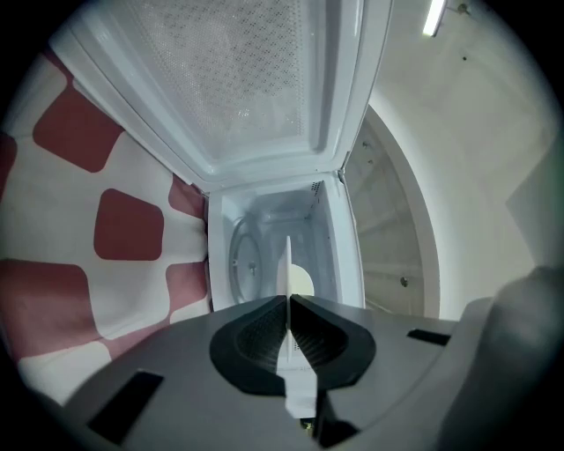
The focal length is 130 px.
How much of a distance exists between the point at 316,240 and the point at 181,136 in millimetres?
397

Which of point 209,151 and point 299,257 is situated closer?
point 209,151

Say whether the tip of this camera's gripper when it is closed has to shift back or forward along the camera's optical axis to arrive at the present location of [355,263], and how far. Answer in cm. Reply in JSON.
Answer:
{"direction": "forward", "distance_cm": 6.9}

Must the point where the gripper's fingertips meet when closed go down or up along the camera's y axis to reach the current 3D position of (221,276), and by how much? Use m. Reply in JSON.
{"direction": "down", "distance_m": 0.024}

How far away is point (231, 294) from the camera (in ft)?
0.637

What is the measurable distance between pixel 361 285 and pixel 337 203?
13.2 cm

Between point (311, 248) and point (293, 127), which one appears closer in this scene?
point (293, 127)

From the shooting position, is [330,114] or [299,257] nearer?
[330,114]

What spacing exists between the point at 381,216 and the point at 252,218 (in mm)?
3373

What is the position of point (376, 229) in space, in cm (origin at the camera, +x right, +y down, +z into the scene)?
(232.2, 4.4, 292.6)

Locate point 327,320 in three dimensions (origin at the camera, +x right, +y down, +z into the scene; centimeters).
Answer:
(2.4, 5.1, 6.3)

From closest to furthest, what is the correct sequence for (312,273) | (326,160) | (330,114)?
(330,114) → (326,160) → (312,273)

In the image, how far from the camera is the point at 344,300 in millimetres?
171

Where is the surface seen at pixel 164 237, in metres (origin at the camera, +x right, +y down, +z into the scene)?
(-0.155, 0.013, 0.139)

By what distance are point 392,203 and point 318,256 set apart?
2.970 m

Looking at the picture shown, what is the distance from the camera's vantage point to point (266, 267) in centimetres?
42.5

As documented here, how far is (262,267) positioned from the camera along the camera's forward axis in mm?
394

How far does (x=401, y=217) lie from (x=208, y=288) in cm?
315.6

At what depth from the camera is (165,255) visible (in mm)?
136

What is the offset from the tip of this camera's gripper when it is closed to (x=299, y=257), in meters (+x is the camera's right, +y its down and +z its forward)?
(0.045, 0.048, 0.329)

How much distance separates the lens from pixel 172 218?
15.6 cm

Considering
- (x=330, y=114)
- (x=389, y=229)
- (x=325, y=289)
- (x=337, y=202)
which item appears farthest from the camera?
(x=389, y=229)

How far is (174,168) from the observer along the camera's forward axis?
14.2 centimetres

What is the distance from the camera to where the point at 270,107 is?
10.6 cm

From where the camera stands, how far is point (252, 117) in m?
0.113

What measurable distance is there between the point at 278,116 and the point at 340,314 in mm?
179

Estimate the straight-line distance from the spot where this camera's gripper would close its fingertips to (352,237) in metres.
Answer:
0.128
